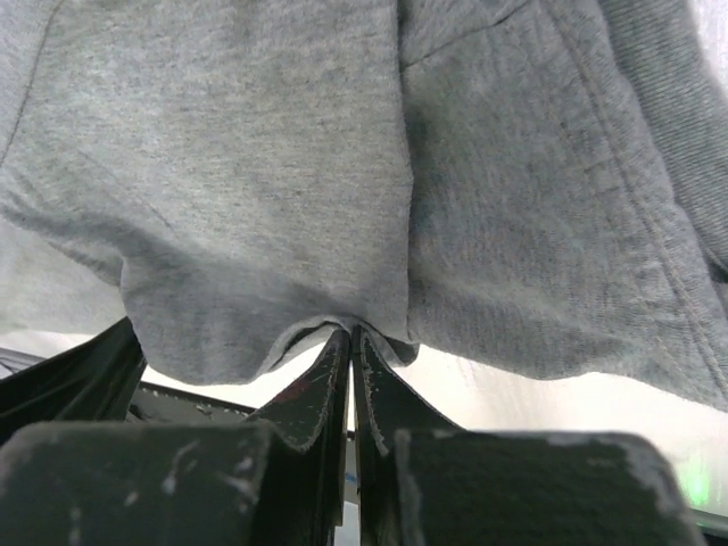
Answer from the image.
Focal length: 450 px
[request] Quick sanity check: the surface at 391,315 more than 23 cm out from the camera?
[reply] Nope
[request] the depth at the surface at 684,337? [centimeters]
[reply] 9.6 cm from the camera.
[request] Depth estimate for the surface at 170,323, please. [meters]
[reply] It's about 0.205 m away.
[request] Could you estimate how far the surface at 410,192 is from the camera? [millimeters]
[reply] Approximately 112 mm.
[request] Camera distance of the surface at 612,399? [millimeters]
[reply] Close to 149 mm.
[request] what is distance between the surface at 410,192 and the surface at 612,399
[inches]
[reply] Roughly 4.0 in.
